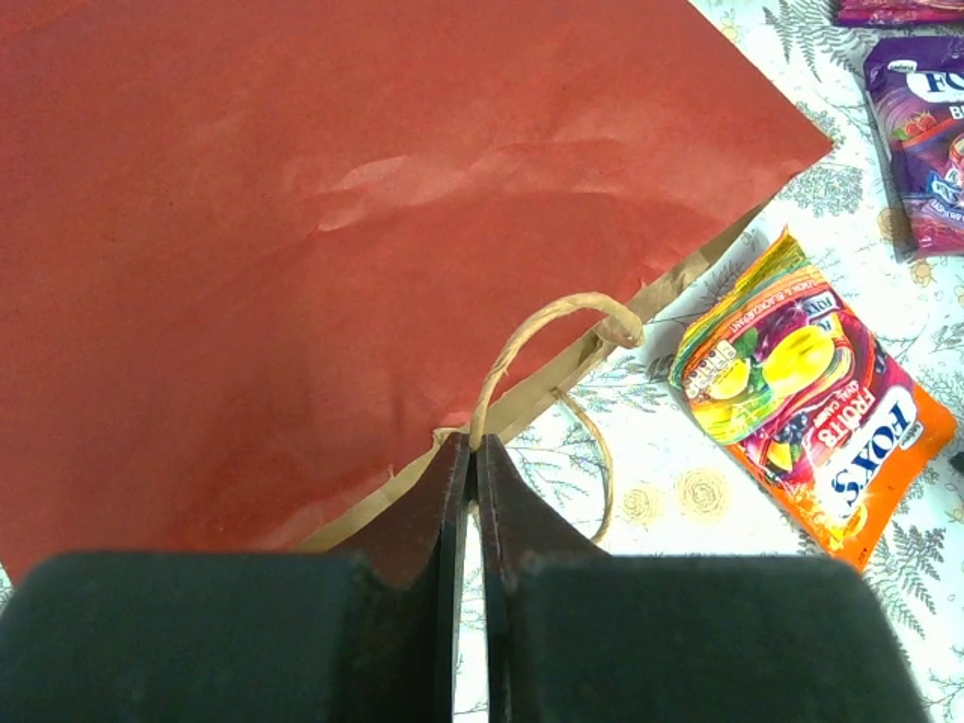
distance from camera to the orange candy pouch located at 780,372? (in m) Maybe 0.347 m.
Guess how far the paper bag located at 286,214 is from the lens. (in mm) The depth is 195 mm.
